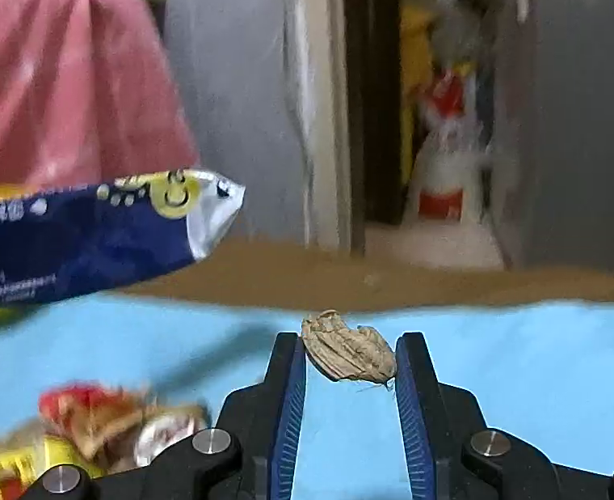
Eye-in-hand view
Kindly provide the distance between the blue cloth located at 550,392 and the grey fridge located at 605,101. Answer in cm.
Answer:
92.9 cm
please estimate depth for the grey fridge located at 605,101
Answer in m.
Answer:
0.861 m
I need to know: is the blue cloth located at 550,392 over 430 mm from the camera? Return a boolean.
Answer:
false
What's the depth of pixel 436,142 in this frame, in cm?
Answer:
151.7 cm
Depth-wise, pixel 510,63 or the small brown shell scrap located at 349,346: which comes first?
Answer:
the small brown shell scrap located at 349,346
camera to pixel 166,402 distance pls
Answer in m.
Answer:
0.230 m
